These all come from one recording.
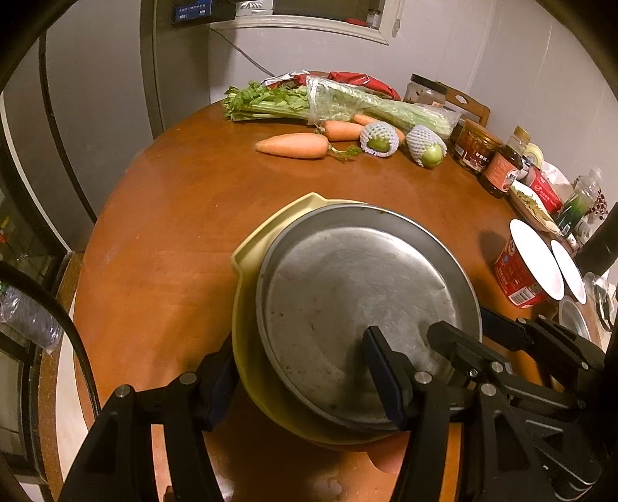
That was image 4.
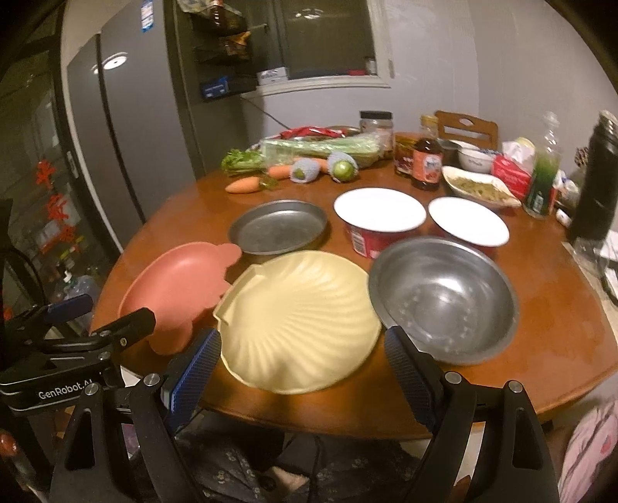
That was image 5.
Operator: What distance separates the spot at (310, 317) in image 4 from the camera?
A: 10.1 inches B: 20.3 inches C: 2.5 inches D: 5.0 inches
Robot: D
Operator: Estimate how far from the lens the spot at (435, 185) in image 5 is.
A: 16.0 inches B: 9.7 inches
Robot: A
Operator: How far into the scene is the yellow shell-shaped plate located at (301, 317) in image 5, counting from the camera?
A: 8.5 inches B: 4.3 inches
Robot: A
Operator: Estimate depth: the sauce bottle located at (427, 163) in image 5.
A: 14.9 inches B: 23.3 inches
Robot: A
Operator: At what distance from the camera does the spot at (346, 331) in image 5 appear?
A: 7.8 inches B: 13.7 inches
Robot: A
